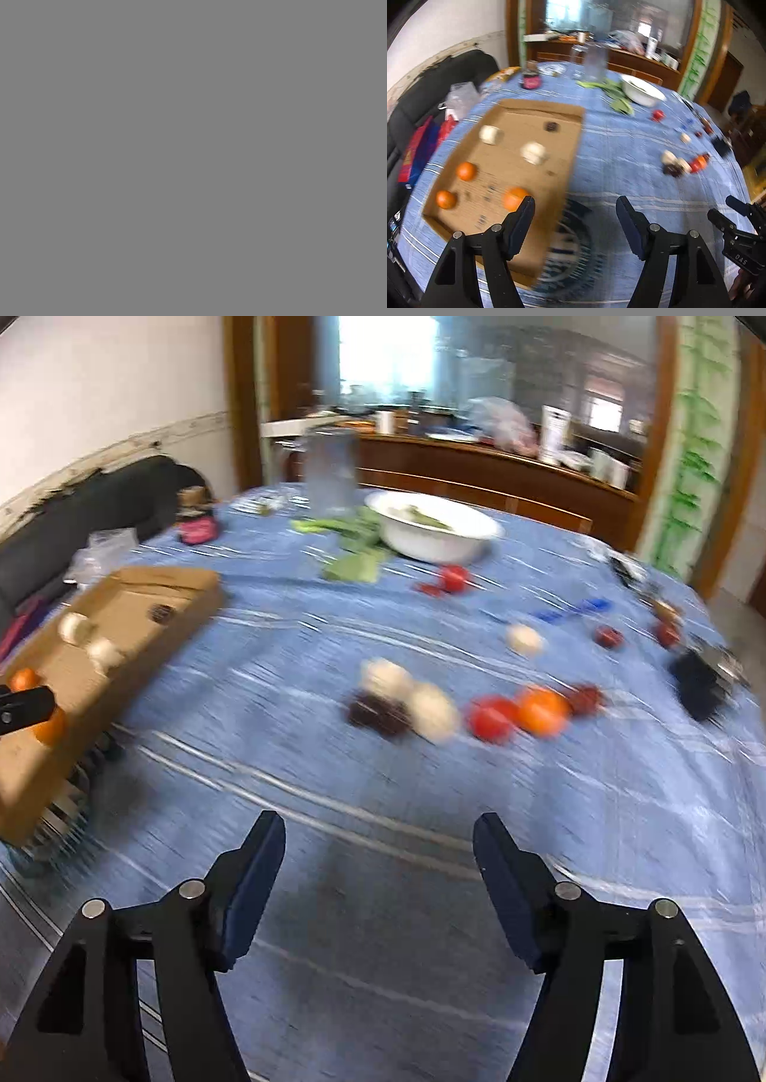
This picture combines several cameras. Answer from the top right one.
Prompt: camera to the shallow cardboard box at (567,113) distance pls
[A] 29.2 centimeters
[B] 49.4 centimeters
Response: A

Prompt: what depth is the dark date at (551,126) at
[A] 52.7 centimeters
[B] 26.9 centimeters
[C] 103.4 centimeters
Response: B

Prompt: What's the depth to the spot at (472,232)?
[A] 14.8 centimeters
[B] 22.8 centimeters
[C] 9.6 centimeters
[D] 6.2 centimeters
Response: A

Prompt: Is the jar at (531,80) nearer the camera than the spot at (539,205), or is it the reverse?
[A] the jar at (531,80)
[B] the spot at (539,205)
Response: B

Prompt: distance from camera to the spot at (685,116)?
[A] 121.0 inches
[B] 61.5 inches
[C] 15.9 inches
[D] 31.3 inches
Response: C

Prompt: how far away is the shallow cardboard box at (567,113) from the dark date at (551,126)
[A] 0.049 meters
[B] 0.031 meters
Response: A

